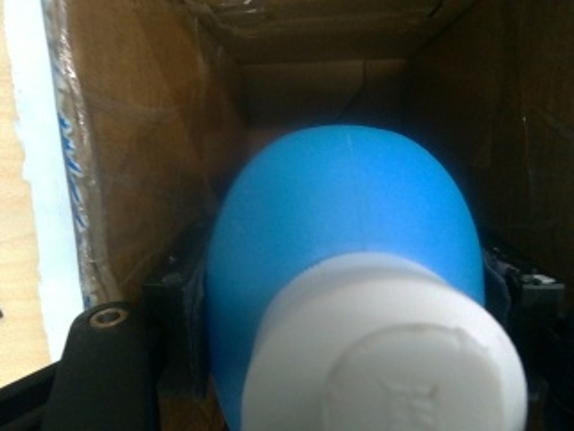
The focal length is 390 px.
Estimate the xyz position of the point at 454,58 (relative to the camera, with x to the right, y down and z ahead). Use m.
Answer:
(0.063, -0.059, 0.145)

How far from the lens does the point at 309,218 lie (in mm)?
78

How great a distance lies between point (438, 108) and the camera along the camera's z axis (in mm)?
164

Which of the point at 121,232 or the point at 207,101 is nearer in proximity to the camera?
the point at 121,232

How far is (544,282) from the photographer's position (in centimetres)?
7.3

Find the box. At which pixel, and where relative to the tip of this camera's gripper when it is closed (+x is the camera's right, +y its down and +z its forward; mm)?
(531, 135), offset (50, -28, -17)

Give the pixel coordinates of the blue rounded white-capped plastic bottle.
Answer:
[345, 270]

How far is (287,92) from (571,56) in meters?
0.157

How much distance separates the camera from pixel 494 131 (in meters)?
0.116

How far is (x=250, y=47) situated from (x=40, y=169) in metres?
0.163

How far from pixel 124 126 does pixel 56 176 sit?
19.9 cm

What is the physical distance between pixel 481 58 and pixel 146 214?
112 millimetres

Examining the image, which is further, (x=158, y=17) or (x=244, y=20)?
(x=244, y=20)

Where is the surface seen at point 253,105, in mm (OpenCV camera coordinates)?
(-19, -63, 224)

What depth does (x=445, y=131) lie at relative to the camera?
0.513 feet

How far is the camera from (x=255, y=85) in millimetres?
221

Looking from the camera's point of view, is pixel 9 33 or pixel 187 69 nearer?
pixel 187 69

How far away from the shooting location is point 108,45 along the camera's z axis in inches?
2.98

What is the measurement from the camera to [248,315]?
78 millimetres
